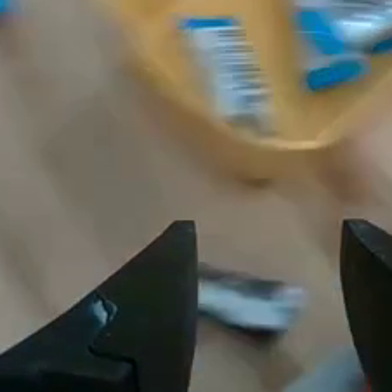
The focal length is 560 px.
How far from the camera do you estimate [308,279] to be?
0.926 ft

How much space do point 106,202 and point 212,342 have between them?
0.087 meters

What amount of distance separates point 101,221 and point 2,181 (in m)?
0.055

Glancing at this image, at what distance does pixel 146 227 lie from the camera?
0.944ft

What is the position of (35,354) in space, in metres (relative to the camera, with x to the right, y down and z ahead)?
(-0.017, 0.017, 0.062)

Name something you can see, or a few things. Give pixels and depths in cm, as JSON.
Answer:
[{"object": "dark bar", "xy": [241, 301], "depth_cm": 26.2}]

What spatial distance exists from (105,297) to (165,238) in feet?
0.075

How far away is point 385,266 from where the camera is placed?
89 millimetres

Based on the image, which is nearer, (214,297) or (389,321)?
(389,321)

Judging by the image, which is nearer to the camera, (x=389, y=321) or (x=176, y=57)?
(x=389, y=321)

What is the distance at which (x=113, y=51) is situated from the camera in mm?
321

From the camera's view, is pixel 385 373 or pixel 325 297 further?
pixel 325 297

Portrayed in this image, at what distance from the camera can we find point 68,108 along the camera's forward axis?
0.308 m

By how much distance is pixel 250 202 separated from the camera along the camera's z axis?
294mm

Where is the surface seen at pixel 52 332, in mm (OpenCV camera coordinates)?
(-16, 16, 68)

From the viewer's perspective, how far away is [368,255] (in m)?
0.097

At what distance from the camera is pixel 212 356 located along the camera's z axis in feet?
0.884

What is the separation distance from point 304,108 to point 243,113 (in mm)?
40
